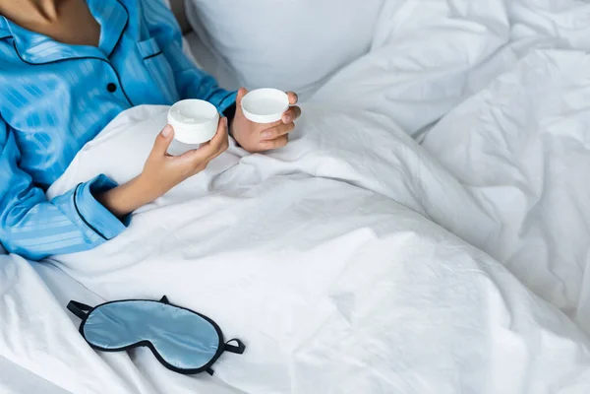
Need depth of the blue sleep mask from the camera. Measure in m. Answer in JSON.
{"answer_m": 1.2}
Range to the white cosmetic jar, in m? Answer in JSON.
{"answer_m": 1.2}
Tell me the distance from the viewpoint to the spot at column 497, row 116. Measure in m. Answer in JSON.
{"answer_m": 1.5}
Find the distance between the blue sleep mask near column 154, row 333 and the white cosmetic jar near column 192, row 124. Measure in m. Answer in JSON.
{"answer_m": 0.3}
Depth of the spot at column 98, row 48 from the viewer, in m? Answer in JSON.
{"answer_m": 1.4}
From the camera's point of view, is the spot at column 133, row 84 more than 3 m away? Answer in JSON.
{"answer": false}
